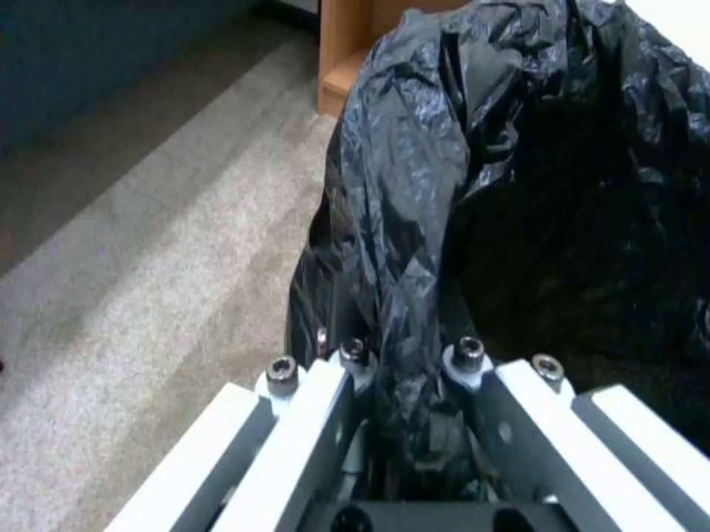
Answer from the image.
For this image, determine the depth of the spot at pixel (234,332). Answer in cm. Reply in plain English. -> Roughly 52.9 centimetres.
For this photo, is the spot at pixel (576,126) or the spot at pixel (412,257) closer to the camera? Reply in plain English. -> The spot at pixel (412,257) is closest.
How far into the scene is the spot at pixel (292,245), counting from the camera? Answer in cm. Reply in plain English. -> I'd estimate 63.5 centimetres.
Please estimate how far the spot at pixel (234,332) lies from the spot at pixel (412,257). Answer in cm. Reply in plain English. -> Close to 47.4 centimetres.
Work out how far the spot at pixel (433,38) is from the camera's viewpoint. Answer in cm. Reply in plain English. -> Maybe 13.5 centimetres.
How far apart are the spot at pixel (576,126) and the spot at pixel (477,55) in real space, point to point? Answer in cm. Reply in plain English. -> My estimate is 5.8 centimetres.
Guess how far the spot at pixel (473,26) is from the lens. Answer in cm. Reply in plain English. -> I'd say 14.8 centimetres.
How much distance separates the camera from the spot at pixel (477,55)? Answer in cm. Reply in plain English. -> That's 14.1 centimetres.
